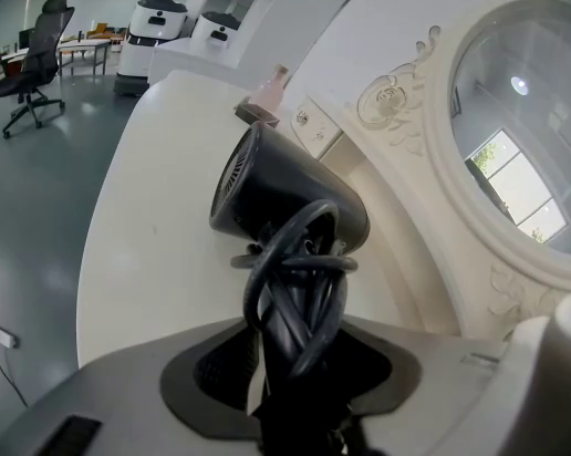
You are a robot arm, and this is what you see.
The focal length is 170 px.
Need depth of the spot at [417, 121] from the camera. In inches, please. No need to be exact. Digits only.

10

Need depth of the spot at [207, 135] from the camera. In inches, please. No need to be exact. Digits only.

8

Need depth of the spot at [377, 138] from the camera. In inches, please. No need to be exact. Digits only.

12

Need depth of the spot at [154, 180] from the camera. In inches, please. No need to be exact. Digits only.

5

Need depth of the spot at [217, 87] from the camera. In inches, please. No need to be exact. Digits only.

12

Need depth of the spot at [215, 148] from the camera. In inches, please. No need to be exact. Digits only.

7

